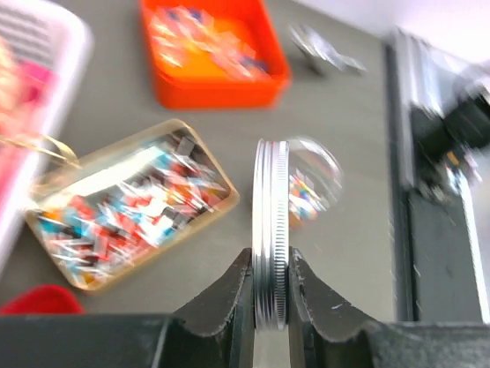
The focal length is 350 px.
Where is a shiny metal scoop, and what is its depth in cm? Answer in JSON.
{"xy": [318, 50], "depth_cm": 57.7}
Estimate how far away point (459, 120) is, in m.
0.51
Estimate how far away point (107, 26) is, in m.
0.49
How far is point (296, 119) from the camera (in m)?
0.55
